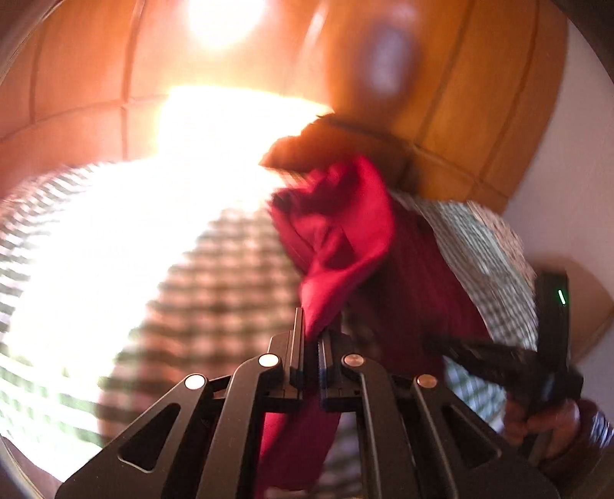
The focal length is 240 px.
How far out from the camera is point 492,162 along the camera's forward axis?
0.55 metres

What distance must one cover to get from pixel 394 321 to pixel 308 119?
0.40m

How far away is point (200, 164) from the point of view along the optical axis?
44.2 centimetres

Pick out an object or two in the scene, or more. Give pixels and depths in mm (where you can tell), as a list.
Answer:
- green-and-white checked tablecloth (215,292): 254 mm
- dark red garment (345,238)

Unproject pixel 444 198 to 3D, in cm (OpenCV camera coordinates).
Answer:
(43.7, -18.2, 63.1)

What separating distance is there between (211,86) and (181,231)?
0.919ft

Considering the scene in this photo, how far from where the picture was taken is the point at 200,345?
20.5 cm

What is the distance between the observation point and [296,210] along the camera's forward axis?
364 mm

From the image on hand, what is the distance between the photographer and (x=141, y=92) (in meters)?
0.29

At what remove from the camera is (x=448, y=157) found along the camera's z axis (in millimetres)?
523

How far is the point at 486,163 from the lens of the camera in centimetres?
54.6

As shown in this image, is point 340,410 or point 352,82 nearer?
point 340,410

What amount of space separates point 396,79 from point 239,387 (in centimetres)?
55.4

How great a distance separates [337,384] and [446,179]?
705 millimetres

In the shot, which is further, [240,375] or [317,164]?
[317,164]

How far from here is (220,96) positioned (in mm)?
350

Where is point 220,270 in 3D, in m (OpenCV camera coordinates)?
(-0.103, 0.017, 0.277)

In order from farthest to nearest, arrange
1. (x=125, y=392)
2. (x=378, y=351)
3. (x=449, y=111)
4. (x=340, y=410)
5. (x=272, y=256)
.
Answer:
(x=449, y=111) > (x=272, y=256) > (x=378, y=351) > (x=125, y=392) > (x=340, y=410)
